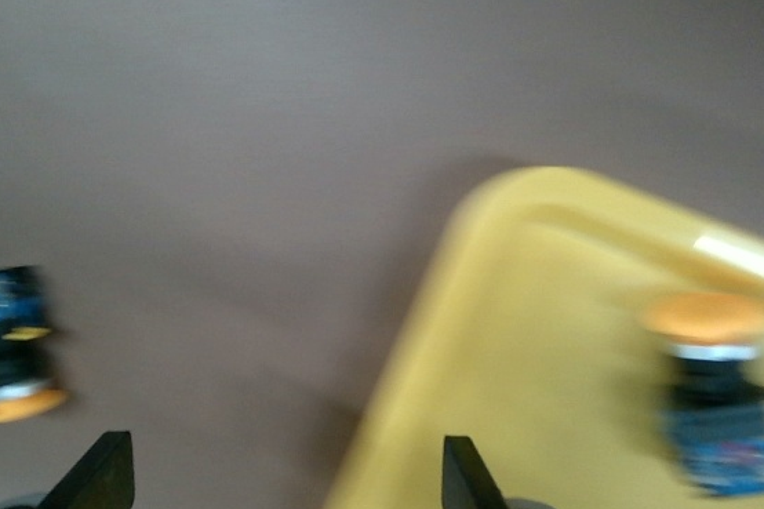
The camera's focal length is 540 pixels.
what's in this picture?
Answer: a blurry view of a yellow tray on a grey-brown surface, with an orange-capped dark bottle in the tray and a similar one off to the left.
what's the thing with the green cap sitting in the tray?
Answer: its cap is actually orange, and it looks like a small dark bottle with a bluish label.
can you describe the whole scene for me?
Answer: a camera on a gripper looks down at a plain grey-brown surface, with the dark tips of the gripper showing along the bottom edge. a yellow tray with rounded corners takes up the lower right, holding a small dark bottle-like item with an orange top and a bluish label. another similar item is partly cut off at the left edge, and the image is a bit blurred.
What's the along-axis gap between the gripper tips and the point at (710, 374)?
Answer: 48 mm
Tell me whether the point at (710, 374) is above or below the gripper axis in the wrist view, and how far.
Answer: 5 mm up
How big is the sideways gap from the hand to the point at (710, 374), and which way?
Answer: 165 mm right
